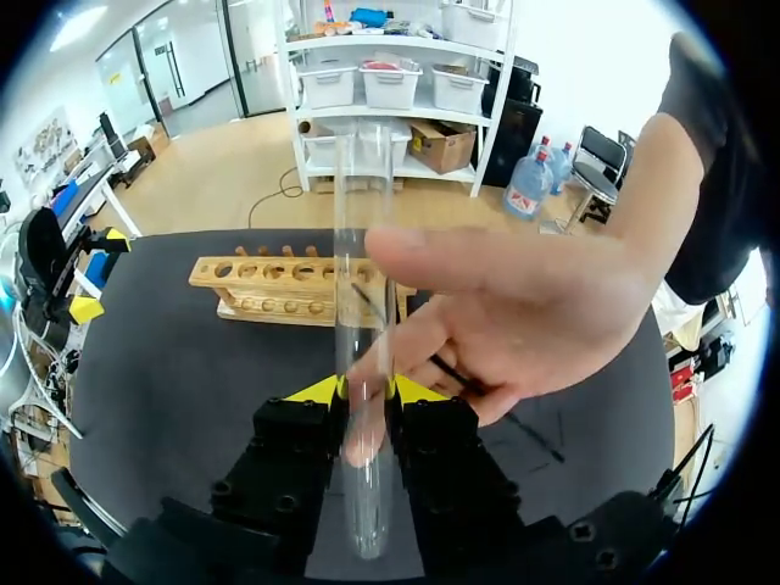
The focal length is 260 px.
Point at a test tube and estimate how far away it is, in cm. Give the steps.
Location: (363, 163)
Edges: (336, 343), (389, 342)
Span in the image = √((389 − 336)² + (343 − 342)²) = 53 px
Actual span ≈ 2.0 cm
Distance = focal length × actual span ÷ span in the image = 260 × 2.0 ÷ 53 = 9.8 cm
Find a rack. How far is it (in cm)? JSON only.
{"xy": [412, 165], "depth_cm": 150.1}
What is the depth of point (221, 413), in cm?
23.1
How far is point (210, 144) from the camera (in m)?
2.23
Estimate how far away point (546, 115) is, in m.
1.30
